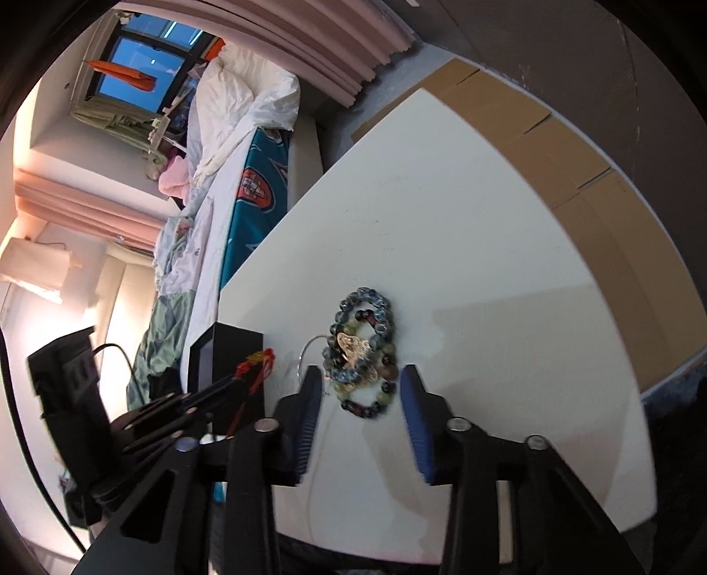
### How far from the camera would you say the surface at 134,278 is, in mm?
1861 mm.

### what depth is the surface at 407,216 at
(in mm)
181 mm.

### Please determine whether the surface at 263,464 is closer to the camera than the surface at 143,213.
Yes.

